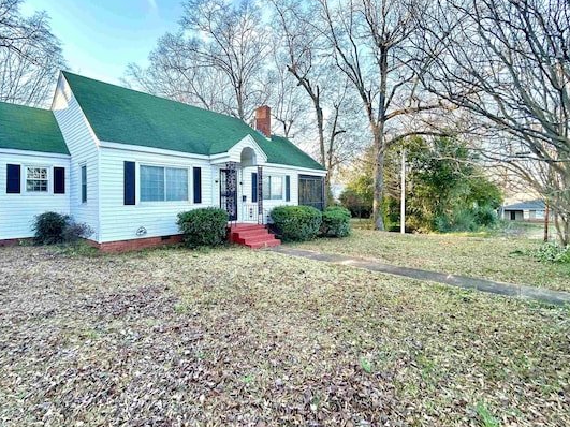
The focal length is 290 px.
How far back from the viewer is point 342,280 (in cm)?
606

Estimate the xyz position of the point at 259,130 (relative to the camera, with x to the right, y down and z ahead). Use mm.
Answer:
(-1501, -4772, 16139)

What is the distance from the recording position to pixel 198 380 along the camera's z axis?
2.77m

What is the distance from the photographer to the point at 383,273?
672 centimetres

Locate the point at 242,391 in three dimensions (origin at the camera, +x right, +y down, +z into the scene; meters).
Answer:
(-0.39, 1.57, 2.66)

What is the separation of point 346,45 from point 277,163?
8.80 m

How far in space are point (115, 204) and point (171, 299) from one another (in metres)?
5.13

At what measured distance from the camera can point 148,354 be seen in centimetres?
316

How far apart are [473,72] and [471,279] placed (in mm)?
4677

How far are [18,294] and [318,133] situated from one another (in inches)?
791

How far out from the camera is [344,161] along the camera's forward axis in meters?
22.4

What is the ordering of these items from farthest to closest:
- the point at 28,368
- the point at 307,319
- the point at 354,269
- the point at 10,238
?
the point at 10,238
the point at 354,269
the point at 307,319
the point at 28,368

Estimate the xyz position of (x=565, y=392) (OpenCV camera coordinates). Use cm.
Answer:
(241, 153, 276)

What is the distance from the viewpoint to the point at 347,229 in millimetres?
13109

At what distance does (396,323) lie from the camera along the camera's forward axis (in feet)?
13.4

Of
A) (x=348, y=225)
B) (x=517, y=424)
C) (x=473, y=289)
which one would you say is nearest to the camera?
(x=517, y=424)

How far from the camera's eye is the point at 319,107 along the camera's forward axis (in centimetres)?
2029

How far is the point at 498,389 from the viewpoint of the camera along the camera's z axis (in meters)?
2.77

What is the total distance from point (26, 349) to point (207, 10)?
22.6 meters

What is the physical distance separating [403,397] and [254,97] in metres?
22.5

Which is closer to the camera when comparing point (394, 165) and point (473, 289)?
point (473, 289)

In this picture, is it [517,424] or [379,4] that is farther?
[379,4]

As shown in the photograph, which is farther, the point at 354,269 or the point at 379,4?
the point at 379,4
